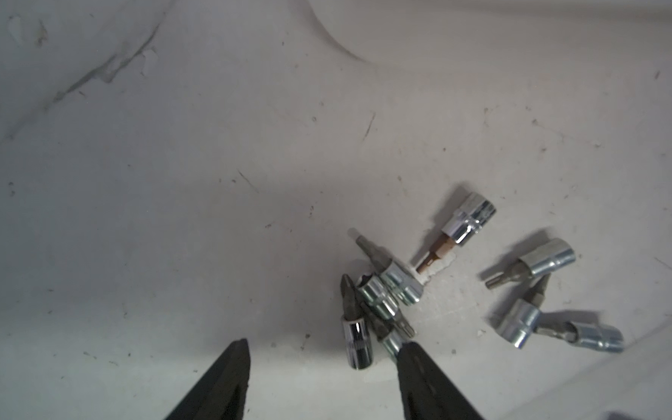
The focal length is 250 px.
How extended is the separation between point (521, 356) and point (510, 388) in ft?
0.052

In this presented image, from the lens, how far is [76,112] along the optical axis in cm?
10.5

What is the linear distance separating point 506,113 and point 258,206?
0.111 meters

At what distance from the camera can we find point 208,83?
0.105 metres

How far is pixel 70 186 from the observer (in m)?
0.108

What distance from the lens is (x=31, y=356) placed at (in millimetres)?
116

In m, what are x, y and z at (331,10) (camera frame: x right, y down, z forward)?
(-0.002, -0.072, 0.098)

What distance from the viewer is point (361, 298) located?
11.1cm

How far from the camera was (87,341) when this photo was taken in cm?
11.6

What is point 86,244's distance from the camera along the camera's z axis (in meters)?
0.111

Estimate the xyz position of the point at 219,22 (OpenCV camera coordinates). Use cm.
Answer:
(-4.8, -7.1, 10.2)

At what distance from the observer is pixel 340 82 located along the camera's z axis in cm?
10.6

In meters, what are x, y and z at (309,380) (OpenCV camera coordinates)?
(-0.013, 0.076, 0.120)

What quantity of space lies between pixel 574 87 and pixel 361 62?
0.290 ft

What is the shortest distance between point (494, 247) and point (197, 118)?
0.140 meters

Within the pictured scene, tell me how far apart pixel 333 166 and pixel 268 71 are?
1.77 inches

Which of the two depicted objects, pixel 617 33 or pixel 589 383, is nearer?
pixel 617 33

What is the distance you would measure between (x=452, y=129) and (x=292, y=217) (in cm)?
7.7

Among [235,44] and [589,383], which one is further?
[589,383]

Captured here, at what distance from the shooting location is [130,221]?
11.0 cm
